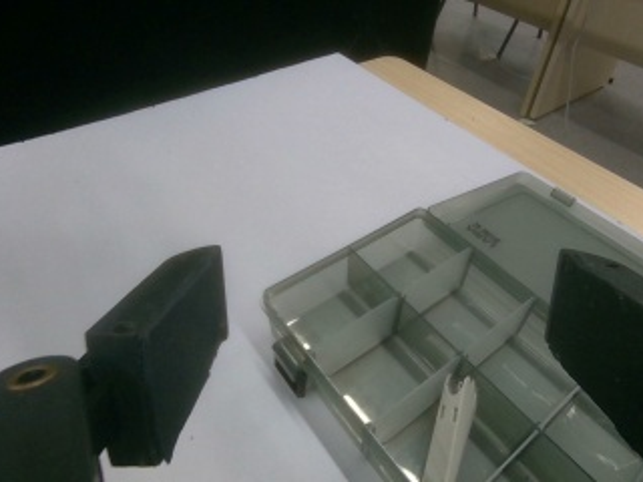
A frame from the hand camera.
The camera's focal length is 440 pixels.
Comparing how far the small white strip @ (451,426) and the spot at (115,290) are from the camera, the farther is the spot at (115,290).
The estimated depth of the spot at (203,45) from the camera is 27.4 inches.
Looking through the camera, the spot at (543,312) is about 9.7 inches away.
